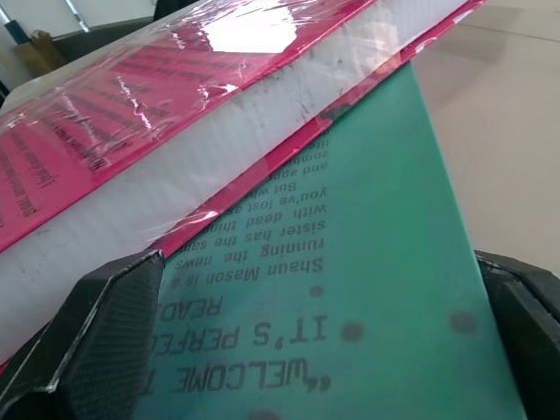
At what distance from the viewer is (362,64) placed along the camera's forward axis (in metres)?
0.147

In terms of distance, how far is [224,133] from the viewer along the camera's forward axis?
0.116 metres

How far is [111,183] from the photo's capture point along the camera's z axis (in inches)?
3.91

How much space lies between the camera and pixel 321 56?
0.423 feet

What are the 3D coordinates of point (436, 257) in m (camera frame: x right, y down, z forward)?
(0.033, 0.010, 0.085)

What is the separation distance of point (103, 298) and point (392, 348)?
0.053 meters

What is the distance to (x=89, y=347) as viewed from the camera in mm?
61

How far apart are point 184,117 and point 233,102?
15 mm

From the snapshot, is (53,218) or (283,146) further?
(283,146)

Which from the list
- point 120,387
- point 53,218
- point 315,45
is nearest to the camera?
point 120,387

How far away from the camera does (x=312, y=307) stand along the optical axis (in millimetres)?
86

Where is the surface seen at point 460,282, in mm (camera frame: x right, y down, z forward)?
(36, 15, 80)

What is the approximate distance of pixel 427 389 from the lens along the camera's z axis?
71mm

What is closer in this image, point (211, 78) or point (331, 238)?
point (331, 238)

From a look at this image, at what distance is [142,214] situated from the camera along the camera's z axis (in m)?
0.107

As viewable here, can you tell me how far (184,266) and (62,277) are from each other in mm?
31

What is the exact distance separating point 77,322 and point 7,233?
0.145 feet

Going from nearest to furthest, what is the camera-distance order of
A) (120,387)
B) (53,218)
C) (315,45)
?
(120,387)
(53,218)
(315,45)

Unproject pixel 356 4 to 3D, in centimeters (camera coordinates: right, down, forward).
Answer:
(2.7, -7.2, 14.0)

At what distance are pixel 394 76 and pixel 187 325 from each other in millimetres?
120

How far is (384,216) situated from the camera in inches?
3.92

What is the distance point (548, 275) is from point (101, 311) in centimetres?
8.1

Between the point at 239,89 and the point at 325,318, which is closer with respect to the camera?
the point at 325,318
